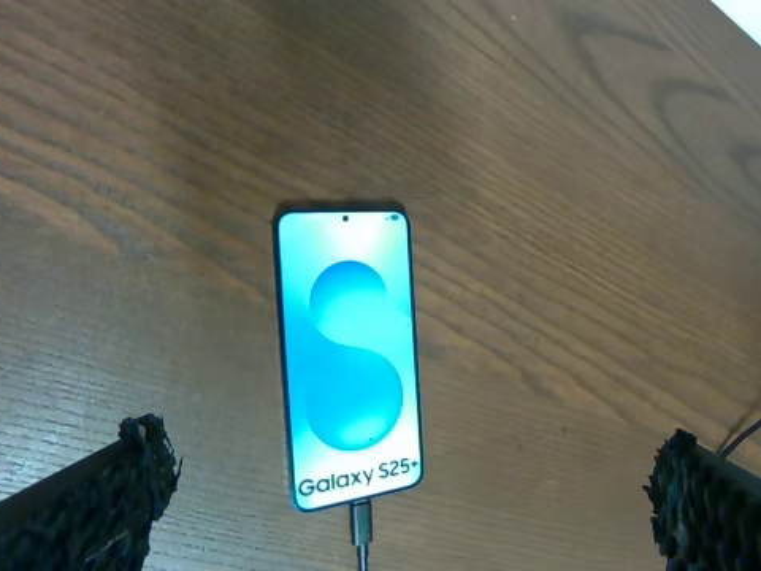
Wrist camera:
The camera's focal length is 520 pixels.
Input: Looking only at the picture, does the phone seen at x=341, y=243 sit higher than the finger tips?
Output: Yes
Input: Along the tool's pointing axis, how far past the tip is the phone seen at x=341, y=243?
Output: 18.4 cm
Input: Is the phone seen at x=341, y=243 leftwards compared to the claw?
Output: Yes
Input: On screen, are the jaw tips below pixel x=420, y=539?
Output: No
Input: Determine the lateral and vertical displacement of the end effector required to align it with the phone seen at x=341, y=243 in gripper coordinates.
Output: Left: 3.7 cm, down: 2.8 cm
